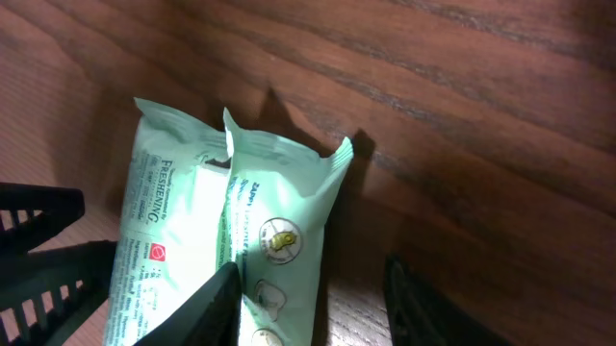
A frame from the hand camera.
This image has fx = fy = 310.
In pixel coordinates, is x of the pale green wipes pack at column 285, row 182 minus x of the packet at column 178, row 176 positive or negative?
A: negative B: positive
B

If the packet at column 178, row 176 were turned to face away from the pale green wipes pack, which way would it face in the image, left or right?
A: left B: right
A

